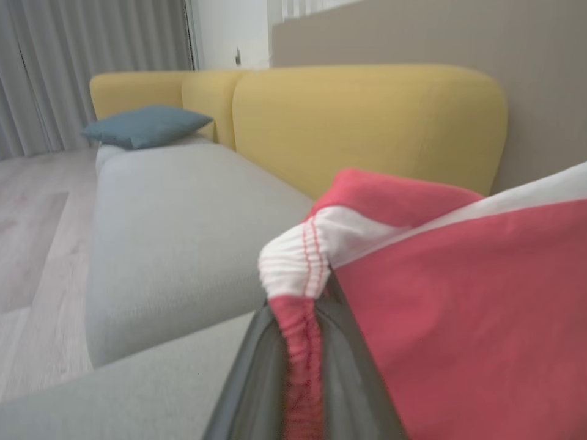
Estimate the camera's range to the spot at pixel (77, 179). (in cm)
about 212.1 centimeters
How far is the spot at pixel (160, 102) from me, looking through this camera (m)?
about 2.411 meters
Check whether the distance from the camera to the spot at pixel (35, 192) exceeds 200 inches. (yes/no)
no
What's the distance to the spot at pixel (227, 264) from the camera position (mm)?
about 551 millimeters
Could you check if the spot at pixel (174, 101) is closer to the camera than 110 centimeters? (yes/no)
no
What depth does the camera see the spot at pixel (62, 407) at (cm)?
about 28.9 centimeters
